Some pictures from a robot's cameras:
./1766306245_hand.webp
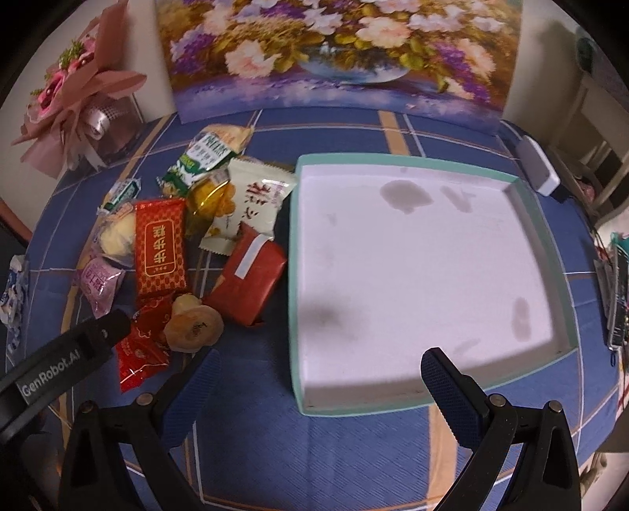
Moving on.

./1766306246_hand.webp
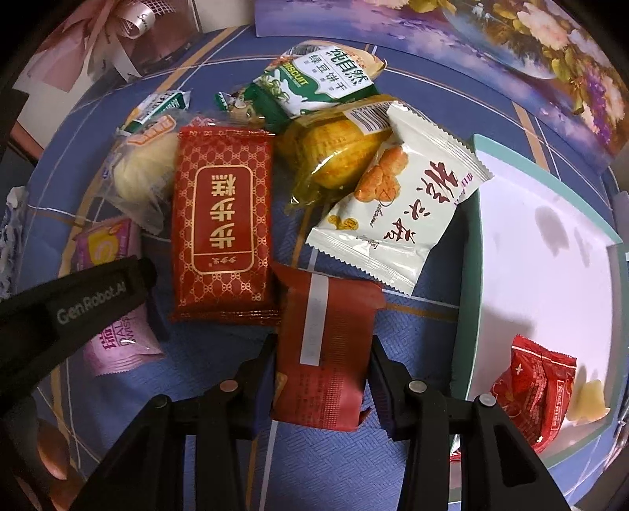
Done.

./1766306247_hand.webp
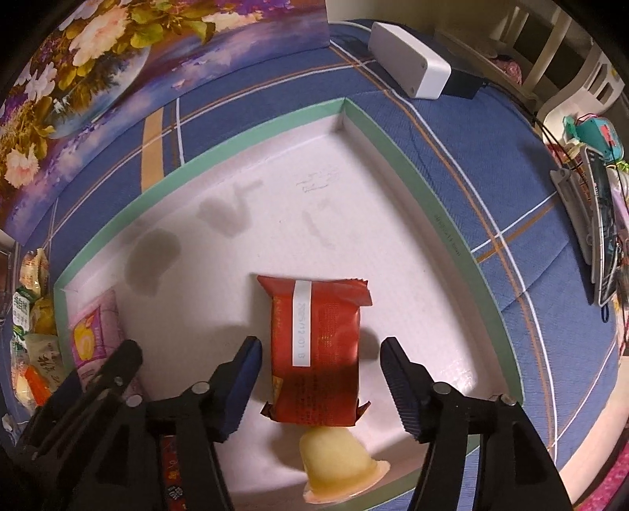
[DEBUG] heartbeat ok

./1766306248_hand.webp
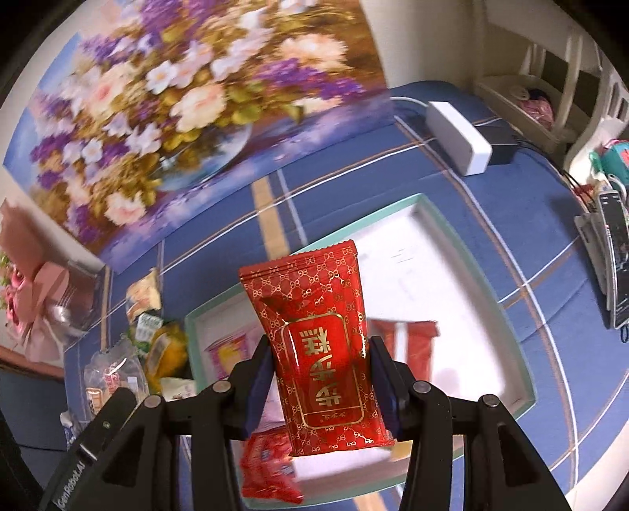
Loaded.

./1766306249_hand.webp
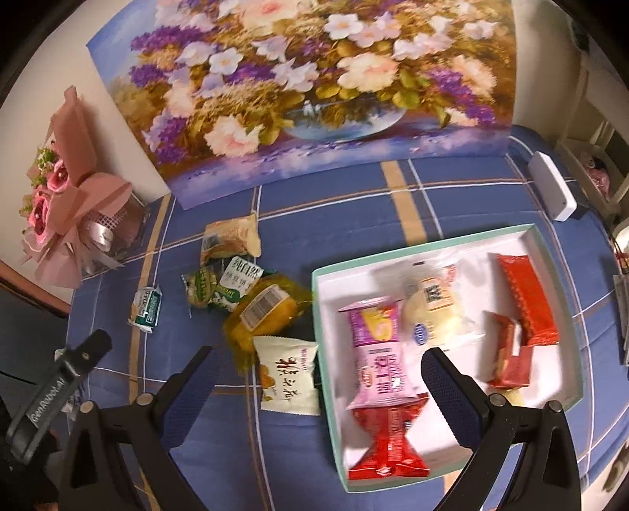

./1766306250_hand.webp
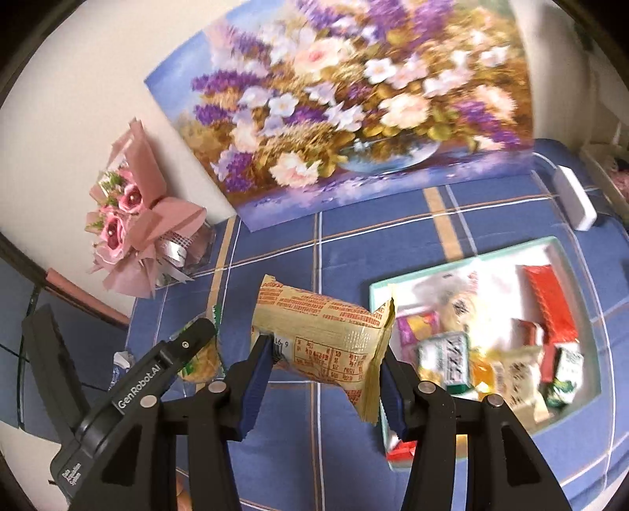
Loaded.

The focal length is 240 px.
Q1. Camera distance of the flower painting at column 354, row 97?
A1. Around 0.267 m.

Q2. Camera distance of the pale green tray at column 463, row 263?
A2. Around 0.263 m.

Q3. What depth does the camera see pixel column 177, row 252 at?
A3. Around 0.388 m.

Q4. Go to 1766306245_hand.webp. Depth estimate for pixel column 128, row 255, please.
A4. Around 0.188 m.

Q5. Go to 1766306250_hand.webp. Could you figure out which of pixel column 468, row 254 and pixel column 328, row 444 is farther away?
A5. Pixel column 468, row 254.

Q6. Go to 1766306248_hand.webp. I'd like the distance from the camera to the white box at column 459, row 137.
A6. Around 0.212 m.

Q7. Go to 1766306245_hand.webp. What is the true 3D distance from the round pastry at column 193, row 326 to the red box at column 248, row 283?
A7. Around 0.054 m.

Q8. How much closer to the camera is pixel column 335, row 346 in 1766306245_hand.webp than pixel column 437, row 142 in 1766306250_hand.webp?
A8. 0.121 m.

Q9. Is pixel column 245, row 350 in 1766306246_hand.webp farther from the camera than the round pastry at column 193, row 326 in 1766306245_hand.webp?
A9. Nope.

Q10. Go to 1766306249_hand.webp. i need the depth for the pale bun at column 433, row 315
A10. Around 0.184 m.

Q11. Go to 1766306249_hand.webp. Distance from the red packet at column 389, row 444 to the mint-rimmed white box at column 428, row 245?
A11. Around 0.193 m.

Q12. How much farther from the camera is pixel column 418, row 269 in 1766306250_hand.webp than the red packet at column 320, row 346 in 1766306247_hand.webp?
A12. 0.212 m.

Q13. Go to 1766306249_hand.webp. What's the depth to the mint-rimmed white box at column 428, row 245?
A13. Around 0.233 m.

